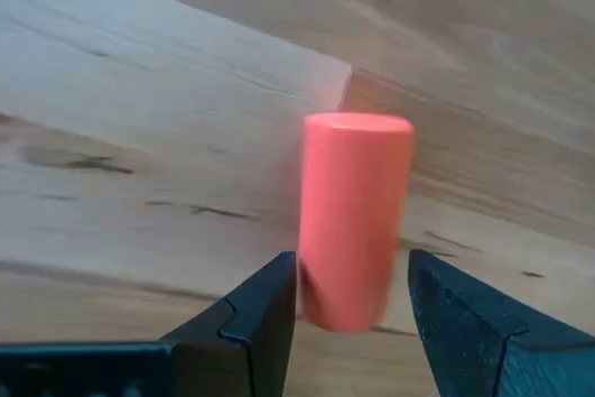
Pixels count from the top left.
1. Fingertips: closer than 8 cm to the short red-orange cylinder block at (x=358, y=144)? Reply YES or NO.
YES
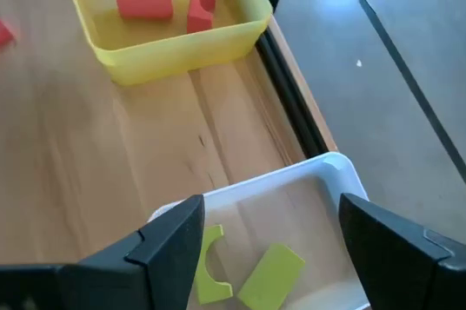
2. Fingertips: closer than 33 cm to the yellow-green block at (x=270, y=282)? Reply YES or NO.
YES
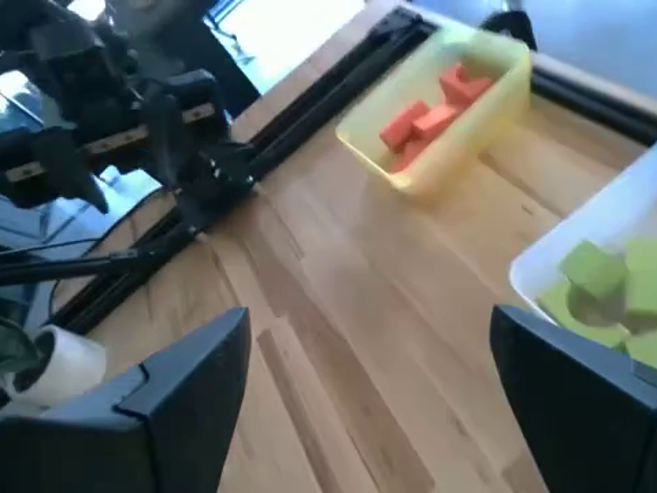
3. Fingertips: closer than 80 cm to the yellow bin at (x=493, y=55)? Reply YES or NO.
YES
